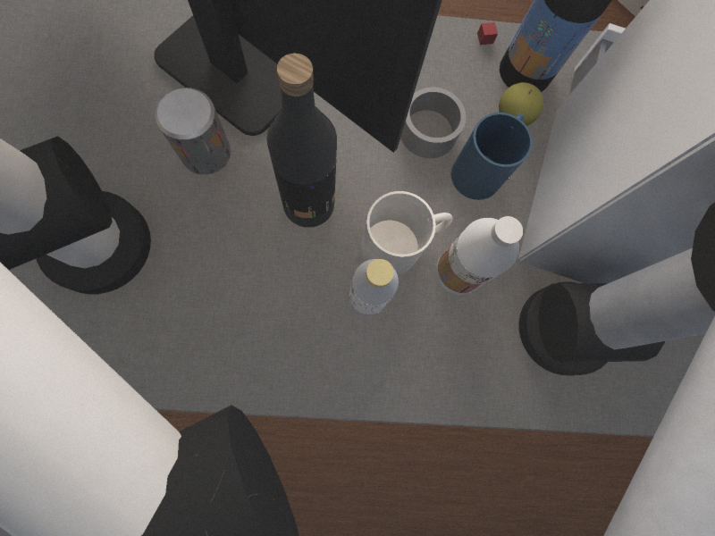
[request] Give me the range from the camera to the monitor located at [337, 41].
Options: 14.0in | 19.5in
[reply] 19.5in
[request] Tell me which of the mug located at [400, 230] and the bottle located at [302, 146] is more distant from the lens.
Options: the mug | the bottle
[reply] the mug
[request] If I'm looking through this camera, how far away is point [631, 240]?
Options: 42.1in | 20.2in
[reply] 20.2in
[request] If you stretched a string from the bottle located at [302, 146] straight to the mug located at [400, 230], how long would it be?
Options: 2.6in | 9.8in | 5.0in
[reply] 9.8in
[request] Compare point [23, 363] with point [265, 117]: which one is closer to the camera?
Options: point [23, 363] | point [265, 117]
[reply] point [23, 363]
